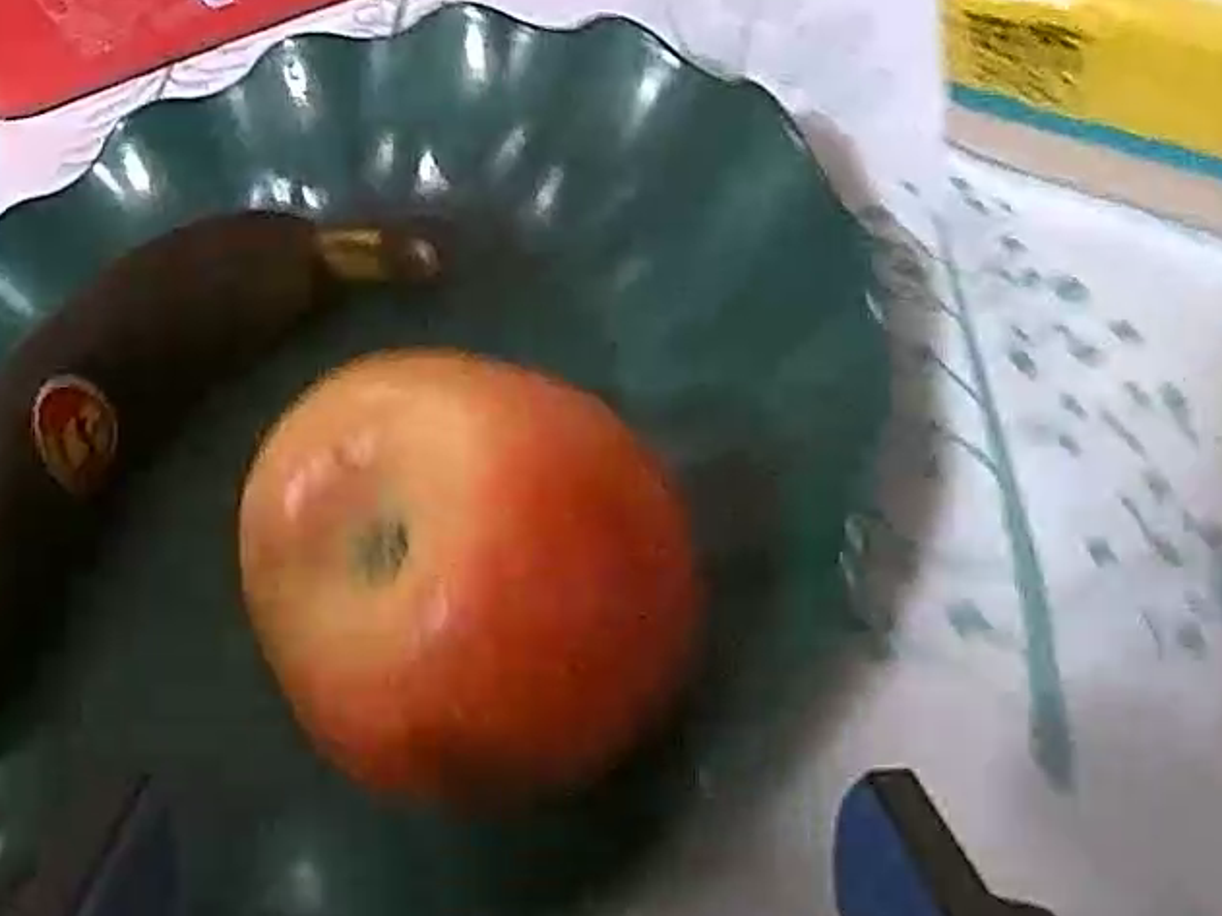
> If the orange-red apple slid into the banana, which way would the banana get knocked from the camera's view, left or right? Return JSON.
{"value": "left"}
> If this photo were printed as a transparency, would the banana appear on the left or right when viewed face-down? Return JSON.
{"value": "right"}
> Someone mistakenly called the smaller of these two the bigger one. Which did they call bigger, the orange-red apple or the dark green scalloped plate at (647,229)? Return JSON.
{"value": "the orange-red apple"}
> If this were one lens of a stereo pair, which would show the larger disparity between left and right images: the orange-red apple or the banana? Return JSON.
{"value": "the orange-red apple"}
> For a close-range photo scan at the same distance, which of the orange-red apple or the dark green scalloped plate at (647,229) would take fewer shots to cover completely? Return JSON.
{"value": "the orange-red apple"}
